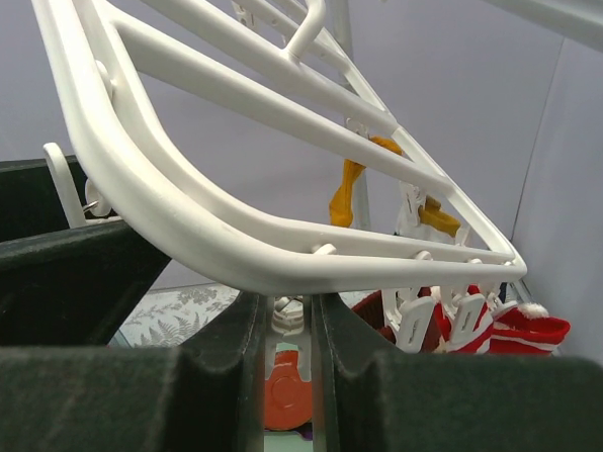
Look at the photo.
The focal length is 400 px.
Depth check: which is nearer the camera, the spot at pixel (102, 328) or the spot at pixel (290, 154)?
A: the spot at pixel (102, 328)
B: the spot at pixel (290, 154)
A
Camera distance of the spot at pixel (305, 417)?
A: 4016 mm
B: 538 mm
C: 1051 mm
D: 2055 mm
B
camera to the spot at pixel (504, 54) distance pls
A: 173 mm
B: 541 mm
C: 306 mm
B
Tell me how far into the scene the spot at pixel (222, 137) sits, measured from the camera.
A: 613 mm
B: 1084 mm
A
